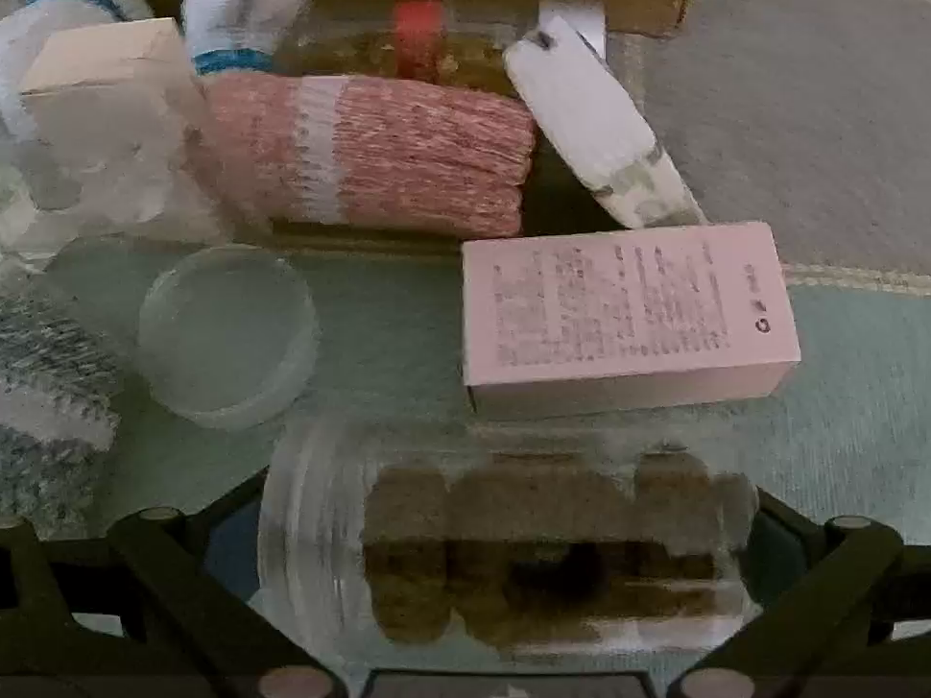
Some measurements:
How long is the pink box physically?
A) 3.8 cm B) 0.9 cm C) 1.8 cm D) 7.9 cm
D)
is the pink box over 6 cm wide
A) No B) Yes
A)
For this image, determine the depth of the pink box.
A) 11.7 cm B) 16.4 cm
B)
